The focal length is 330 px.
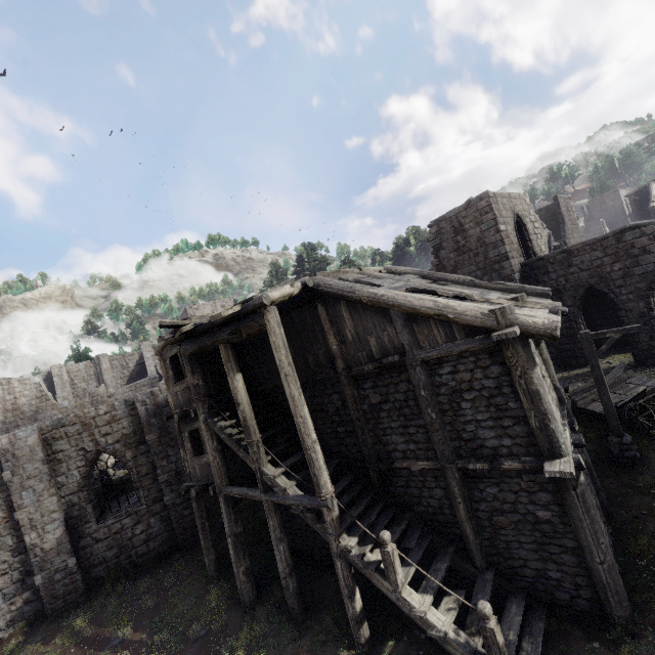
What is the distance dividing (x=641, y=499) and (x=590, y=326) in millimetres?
14155

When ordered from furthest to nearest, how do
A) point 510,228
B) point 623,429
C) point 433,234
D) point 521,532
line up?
point 433,234 > point 510,228 > point 623,429 > point 521,532

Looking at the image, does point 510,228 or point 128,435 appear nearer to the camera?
point 128,435

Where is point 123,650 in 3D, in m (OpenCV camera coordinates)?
(-6.88, 10.88, 11.03)

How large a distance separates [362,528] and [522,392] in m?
5.28

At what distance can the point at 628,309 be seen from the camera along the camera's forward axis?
53.1 feet

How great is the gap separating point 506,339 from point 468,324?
861mm

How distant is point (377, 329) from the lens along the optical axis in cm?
933

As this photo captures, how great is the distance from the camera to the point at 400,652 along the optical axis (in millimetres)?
7891

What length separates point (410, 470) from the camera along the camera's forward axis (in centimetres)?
912

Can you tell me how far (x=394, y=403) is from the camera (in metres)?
9.34

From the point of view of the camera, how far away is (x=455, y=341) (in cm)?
798

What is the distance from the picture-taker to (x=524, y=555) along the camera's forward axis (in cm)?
780

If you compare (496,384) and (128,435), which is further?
(128,435)

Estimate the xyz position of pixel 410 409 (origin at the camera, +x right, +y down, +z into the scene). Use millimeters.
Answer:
(2300, 2272, 9031)

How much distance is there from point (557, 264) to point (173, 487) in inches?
904

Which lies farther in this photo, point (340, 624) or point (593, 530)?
point (340, 624)

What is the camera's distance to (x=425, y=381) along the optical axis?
8531 millimetres

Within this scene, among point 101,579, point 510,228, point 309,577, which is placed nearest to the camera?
point 309,577

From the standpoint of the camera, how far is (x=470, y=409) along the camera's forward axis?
803cm

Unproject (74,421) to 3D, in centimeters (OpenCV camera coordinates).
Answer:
(-1131, 418, 1462)

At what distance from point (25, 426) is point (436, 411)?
36.4 m

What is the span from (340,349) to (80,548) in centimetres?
1461
